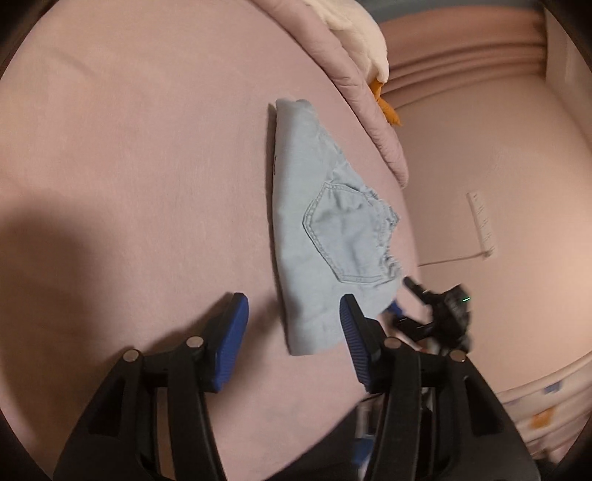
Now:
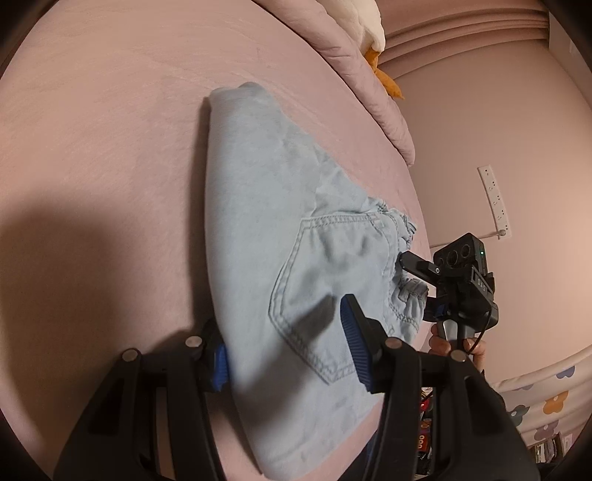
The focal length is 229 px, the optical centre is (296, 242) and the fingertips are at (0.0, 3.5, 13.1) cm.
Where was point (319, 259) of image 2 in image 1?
[333, 205]
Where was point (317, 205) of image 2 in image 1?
[333, 178]
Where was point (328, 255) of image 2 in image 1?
[338, 204]
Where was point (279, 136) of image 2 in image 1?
[317, 133]
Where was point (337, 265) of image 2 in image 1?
[343, 210]
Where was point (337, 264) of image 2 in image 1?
[343, 210]
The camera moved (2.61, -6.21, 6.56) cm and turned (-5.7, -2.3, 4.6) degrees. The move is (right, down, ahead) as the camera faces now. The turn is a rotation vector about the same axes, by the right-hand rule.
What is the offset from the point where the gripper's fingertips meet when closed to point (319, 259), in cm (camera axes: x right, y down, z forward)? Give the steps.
Match in image 1: (333, 205)
Lens distortion: small
Without the rotation = (333, 205) rotated by (5.7, 2.3, -4.6) degrees = (339, 177)
Shift in y = 177 - 259 = -82 px
Pixels from centre = 177 - 242 = -65 px
Depth = (focal length · move down - pixels from centre · move ahead) / shift = (229 · (-6.21) - (-65) · 6.56) / (-82) = (-1422.09 - (-426.4)) / (-82) = -995.69 / (-82) = 12.1 cm
Right of the camera = (x - centre x) · depth / focal length = (319 - 296) · 12.1 / 229 = 1.2 cm
Down from the camera = (y - centre y) · depth / focal length = (259 - 242) · 12.1 / 229 = 0.9 cm
From the fingertips = (right, down, depth) - fingertips = (1.2, 0.9, 12.1) - (0.0, 3.5, 13.1) = (1.2, -2.6, -1.0) cm
If I closed now, would that point be between the fingertips? no
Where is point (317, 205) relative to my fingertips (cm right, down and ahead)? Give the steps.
Match in image 1: (333, 178)
Lens distortion: small
Without the rotation = (333, 178) rotated by (5.7, 2.3, -4.6) degrees = (338, 149)
Shift in y = 149 - 205 = -56 px
Pixels from centre = 149 - 242 = -93 px
Depth = (focal length · move down - pixels from centre · move ahead) / shift = (229 · (-6.21) - (-93) · 6.56) / (-56) = (-1422.09 - (-610.08)) / (-56) = -812.01 / (-56) = 14.5 cm
Right of the camera = (x - centre x) · depth / focal length = (317 - 296) · 14.5 / 229 = 1.3 cm
Down from the camera = (y - centre y) · depth / focal length = (205 - 242) · 14.5 / 229 = -2.3 cm
From the fingertips = (right, down, depth) - fingertips = (1.3, -2.3, 14.5) - (0.0, 3.5, 13.1) = (1.3, -5.8, 1.4) cm
If I closed now, would that point be between the fingertips? no
